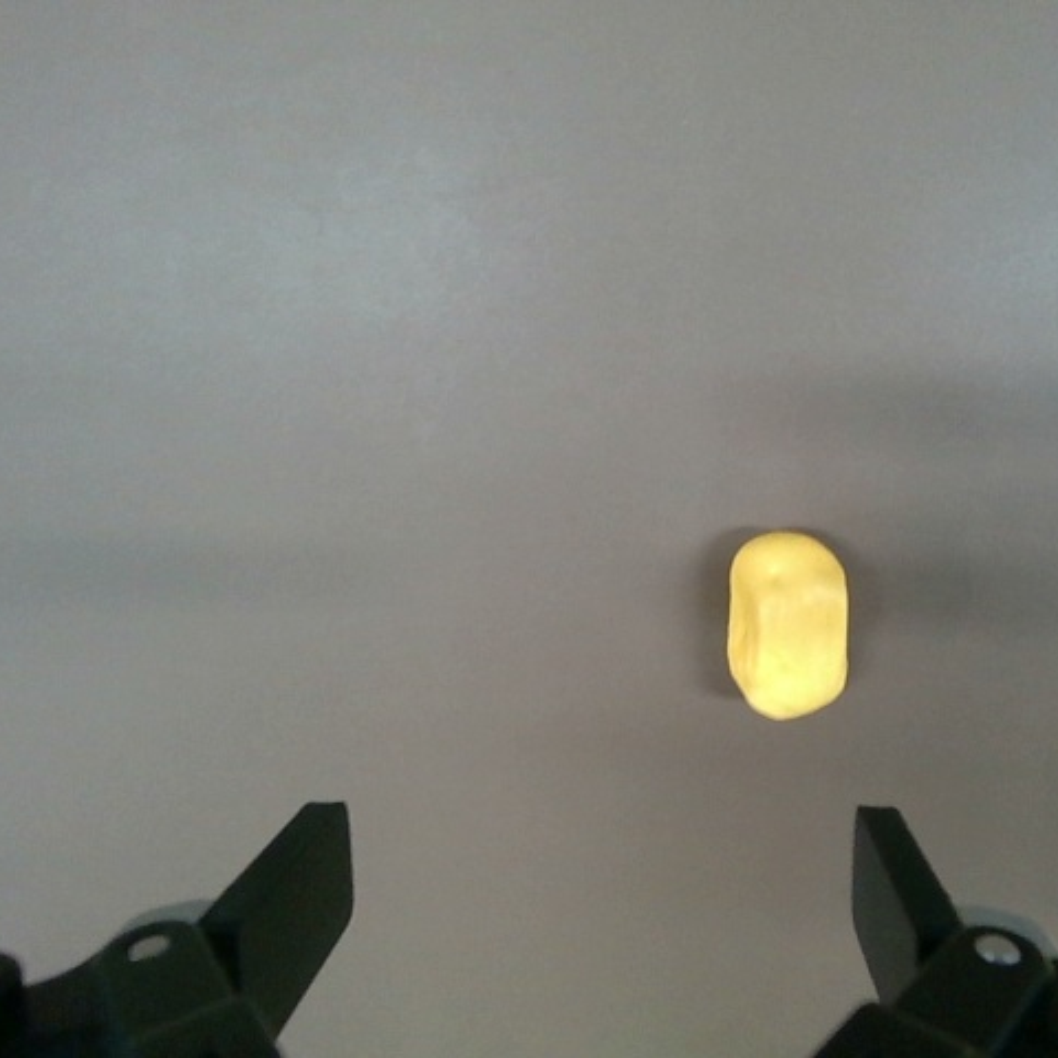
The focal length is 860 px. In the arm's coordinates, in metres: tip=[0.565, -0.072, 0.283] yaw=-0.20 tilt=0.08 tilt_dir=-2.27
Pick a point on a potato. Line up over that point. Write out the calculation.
Potato: at (787, 622)
Where the gripper would land: (658, 574)
Offset right in the picture ≈ 0.061 m
Offset up in the picture ≈ -0.012 m
Picture right, in the arm's axes = (cos(yaw), sin(yaw)) = (cos(-0.20), sin(-0.20)) = (0.980, -0.199)
Picture up, in the arm's axes = (-sin(yaw), cos(yaw)) = (0.199, 0.980)
Move = offset right * picture right + offset up * picture up = 0.061 * (0.980, -0.199) + (-0.012) * (0.199, 0.980) = (0.057, -0.024) m
New position = tip + move = (0.565, -0.072) + (0.057, -0.024) = (0.622, -0.096) m
Distance to move = sqrt(0.057^2 + (-0.024)^2) = 0.062 m
Already lined up (within 0.02 m)? 0.062 >= 0.02, so no
